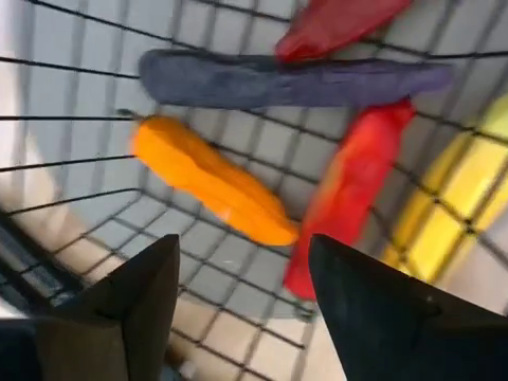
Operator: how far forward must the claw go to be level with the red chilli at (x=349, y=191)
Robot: About 0.100 m, forward only.
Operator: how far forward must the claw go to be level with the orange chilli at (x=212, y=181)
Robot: About 0.132 m, forward only.
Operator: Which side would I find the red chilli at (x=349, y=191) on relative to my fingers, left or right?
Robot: Right!
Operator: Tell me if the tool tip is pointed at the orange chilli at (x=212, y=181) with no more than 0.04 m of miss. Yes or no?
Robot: Yes.
